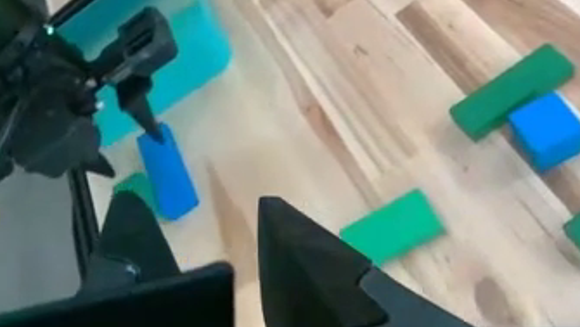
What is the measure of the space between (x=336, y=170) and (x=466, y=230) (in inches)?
3.91

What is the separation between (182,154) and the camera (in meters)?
0.50

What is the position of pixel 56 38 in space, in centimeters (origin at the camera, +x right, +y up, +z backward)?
(-15.9, 8.5, -36.1)

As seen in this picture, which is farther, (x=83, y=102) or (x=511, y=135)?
(x=511, y=135)

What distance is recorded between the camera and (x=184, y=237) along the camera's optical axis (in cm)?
45.9

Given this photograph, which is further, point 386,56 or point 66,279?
point 66,279

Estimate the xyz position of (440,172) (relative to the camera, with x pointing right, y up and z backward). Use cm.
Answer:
(9.9, -0.5, -39.5)

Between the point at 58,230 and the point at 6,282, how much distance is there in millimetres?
243

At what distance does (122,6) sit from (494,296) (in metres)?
0.42

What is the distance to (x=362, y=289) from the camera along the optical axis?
7.4cm

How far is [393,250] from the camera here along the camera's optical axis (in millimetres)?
376

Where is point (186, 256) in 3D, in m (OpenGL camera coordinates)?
(-0.084, -0.075, -0.450)

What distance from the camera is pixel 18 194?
1.86 meters

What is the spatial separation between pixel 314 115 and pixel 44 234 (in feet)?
4.99

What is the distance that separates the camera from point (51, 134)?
1.066 feet

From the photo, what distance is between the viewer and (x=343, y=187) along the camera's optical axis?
42.0 cm

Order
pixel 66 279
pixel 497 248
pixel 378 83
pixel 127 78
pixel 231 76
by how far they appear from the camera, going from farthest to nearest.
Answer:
pixel 66 279, pixel 231 76, pixel 378 83, pixel 127 78, pixel 497 248

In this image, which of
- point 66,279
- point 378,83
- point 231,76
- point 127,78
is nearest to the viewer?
point 127,78

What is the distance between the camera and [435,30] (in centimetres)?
44.0

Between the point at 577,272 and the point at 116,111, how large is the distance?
0.37m

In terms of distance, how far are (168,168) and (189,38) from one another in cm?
11.6

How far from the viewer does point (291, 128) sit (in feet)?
1.50

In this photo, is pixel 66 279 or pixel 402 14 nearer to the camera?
pixel 402 14
